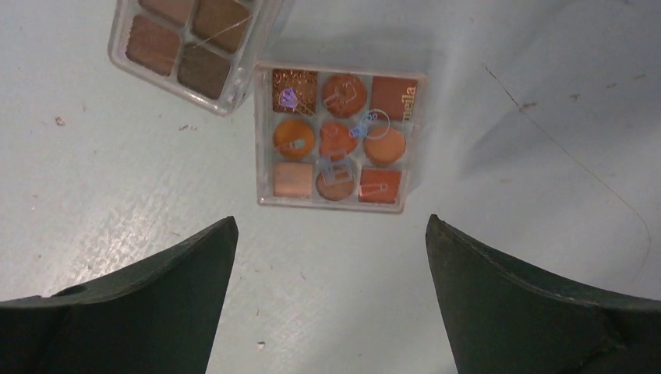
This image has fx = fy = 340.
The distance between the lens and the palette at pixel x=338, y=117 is 6 inches.
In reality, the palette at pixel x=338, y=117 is 3 inches wide.
